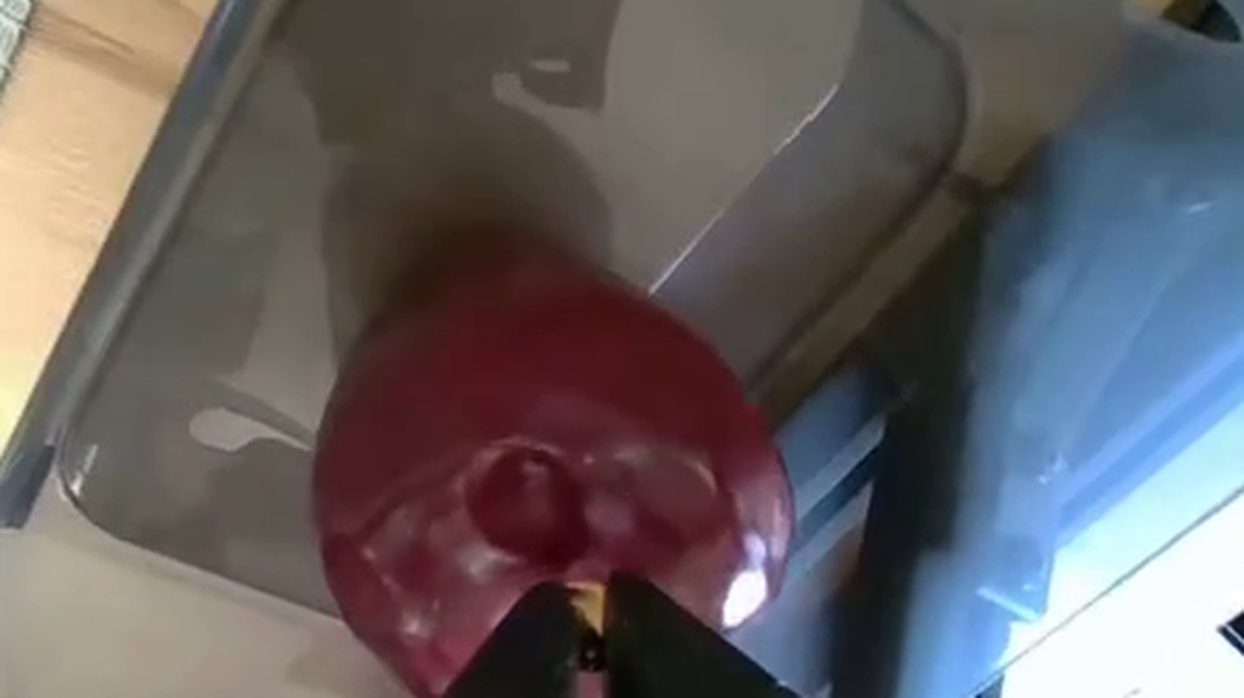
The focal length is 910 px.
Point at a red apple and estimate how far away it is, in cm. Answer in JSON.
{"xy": [538, 488], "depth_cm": 11.8}
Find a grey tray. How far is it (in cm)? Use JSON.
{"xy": [184, 319], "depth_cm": 18.4}
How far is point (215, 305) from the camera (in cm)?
18.3
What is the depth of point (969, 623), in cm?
15.6
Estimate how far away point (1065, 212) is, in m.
0.172
